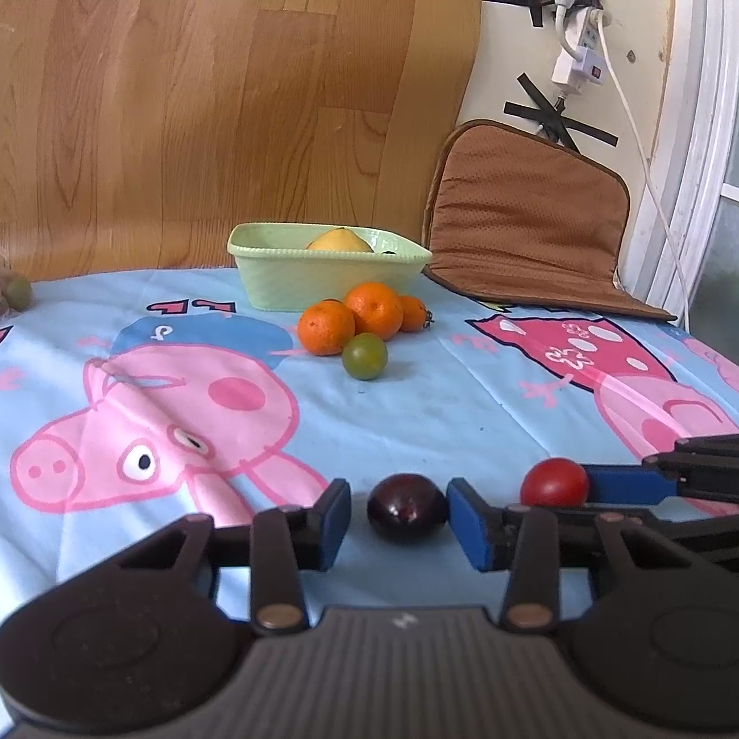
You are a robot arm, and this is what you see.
- If the reddish fruit at [559, 483] is going to bump into the round green fruit at [366, 352] by moving sideways, it has to move which way in the picture, left or right?
- left
- If the reddish fruit at [559, 483] is towed to the right on screen, is it being pulled toward the round green fruit at [366, 352]?
- no
